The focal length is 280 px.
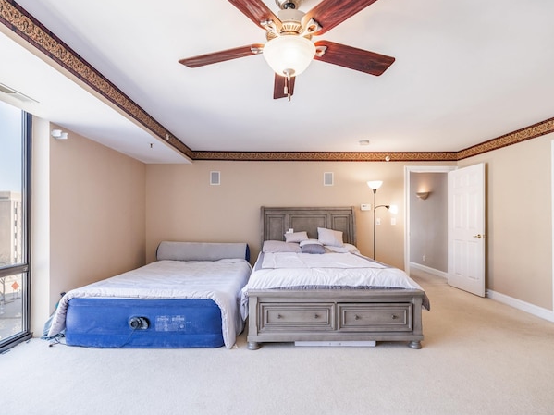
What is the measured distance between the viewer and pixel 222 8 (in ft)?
5.31

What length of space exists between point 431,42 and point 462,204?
12.0 ft

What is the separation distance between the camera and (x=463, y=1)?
1.54 metres

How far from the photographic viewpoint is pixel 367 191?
514 centimetres

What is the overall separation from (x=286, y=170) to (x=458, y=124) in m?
2.70

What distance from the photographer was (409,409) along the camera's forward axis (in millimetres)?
1836

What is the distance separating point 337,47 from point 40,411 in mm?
2942

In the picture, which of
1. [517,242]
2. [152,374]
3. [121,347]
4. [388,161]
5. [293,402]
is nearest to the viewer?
[293,402]

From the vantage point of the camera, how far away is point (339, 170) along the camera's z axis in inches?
203

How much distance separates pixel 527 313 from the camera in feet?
11.8

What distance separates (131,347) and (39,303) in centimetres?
113

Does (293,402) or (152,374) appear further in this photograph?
(152,374)

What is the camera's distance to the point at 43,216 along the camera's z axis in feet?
9.50

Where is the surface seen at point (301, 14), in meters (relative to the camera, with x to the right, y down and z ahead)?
(0.13, -0.98, 1.41)

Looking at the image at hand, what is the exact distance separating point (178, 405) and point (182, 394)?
0.12m

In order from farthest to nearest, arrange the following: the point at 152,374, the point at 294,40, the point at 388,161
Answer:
the point at 388,161 > the point at 152,374 > the point at 294,40

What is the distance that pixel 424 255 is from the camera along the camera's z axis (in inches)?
253

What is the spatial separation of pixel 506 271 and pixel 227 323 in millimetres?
4072

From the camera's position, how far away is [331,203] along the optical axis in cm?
511

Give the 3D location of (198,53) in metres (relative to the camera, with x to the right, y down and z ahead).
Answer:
(-0.57, -1.13, 2.05)

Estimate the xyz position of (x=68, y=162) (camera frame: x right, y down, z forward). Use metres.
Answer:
(-2.34, -0.51, 3.17)

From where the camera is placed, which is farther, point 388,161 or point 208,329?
point 388,161
